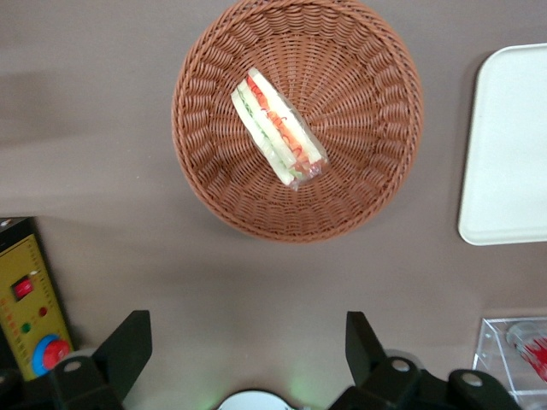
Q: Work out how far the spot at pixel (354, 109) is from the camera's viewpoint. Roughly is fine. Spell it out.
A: Forty-one centimetres
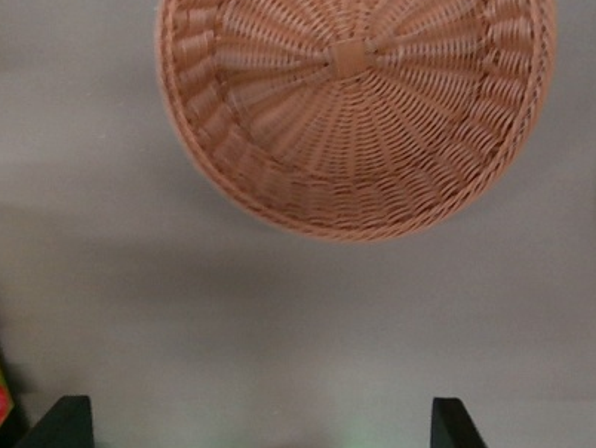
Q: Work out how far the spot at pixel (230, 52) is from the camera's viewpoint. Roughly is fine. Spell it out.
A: Forty-seven centimetres
